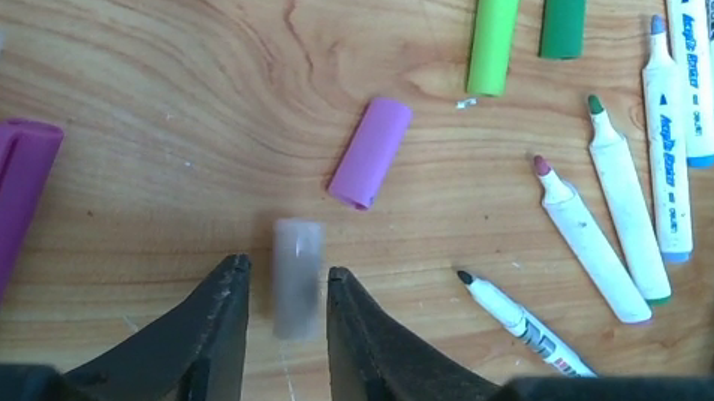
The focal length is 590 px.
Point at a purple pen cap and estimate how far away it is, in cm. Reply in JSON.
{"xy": [362, 168], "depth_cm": 15.8}
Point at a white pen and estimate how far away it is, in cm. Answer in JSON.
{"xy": [523, 325], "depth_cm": 20.7}
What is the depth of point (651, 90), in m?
0.236
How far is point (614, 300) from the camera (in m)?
0.244
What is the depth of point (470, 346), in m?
0.208
